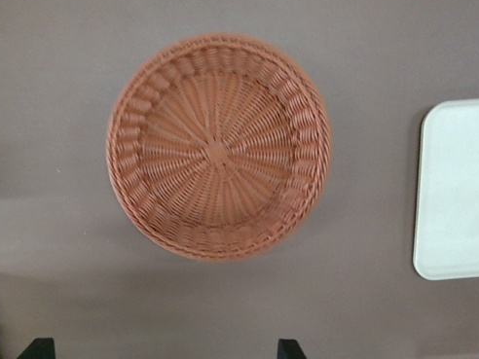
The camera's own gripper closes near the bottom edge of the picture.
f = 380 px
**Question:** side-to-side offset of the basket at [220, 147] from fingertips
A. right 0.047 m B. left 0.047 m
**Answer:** A.

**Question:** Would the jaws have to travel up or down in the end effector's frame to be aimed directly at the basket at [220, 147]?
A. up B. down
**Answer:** A.

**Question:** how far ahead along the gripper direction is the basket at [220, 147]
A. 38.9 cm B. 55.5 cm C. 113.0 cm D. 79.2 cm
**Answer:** A.

